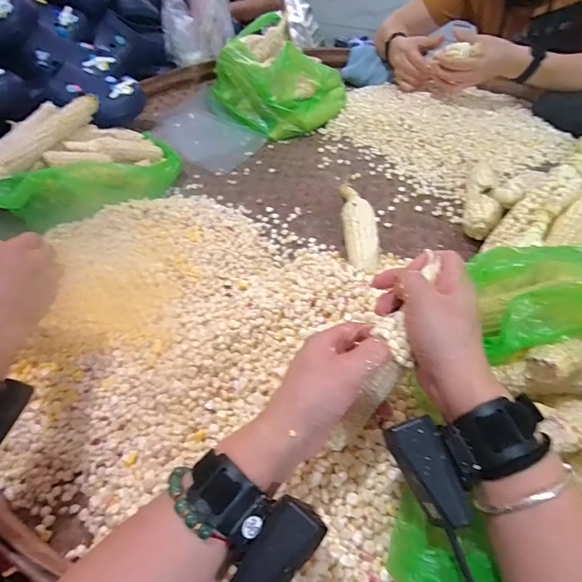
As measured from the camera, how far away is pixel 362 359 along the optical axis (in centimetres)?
28.2

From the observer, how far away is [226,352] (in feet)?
1.47

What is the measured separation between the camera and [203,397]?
0.43 metres

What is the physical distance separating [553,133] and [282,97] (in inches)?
21.71

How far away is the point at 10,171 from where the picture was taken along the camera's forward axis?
0.65 m

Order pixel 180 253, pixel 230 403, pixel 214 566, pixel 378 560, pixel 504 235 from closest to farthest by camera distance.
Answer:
1. pixel 214 566
2. pixel 378 560
3. pixel 230 403
4. pixel 504 235
5. pixel 180 253

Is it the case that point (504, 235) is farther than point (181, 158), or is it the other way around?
point (181, 158)

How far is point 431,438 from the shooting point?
10.63 inches

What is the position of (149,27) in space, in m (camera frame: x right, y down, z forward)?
(-0.372, -0.690, 1.046)

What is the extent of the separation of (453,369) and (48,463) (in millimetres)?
407

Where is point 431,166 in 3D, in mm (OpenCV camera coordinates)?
(258, -228, 731)

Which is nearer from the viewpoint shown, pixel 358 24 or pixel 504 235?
pixel 504 235

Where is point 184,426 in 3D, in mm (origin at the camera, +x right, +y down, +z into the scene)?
(-110, 139, 412)

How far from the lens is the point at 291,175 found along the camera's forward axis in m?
0.76

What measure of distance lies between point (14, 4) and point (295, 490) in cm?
102.7

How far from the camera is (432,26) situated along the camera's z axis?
1072mm

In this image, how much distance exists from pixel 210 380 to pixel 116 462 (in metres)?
0.12

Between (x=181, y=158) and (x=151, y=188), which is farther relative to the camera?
(x=181, y=158)

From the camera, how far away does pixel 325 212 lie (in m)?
0.67

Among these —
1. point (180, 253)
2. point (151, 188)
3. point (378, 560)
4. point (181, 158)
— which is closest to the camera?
point (378, 560)

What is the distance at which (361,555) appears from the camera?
32.5 cm

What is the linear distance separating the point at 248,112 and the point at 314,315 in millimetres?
658
